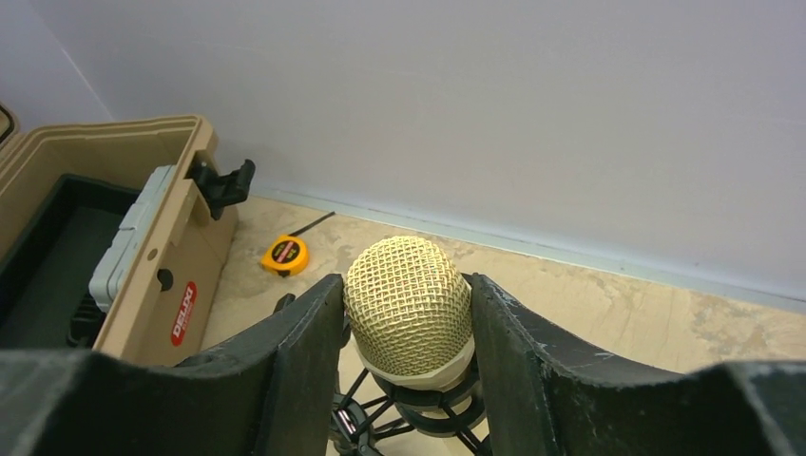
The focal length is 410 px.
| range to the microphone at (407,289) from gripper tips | 0.02 m |
